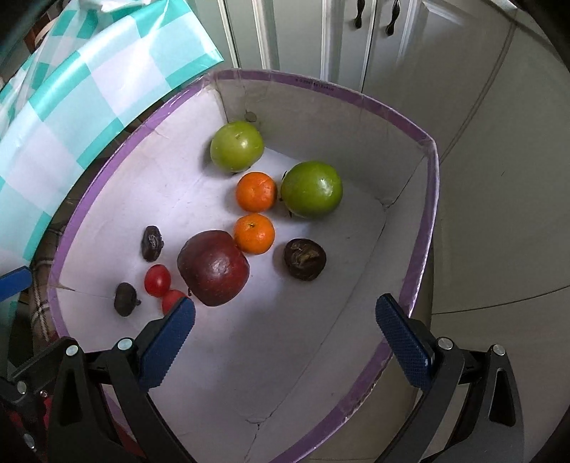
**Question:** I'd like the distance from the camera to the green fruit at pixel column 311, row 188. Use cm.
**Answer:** around 19.8 cm

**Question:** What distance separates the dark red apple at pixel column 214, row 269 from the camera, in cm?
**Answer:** around 17.2 cm

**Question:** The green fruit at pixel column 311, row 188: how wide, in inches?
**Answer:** around 2.4 in

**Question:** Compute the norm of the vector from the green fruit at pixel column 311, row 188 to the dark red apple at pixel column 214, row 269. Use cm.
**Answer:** around 11.1 cm

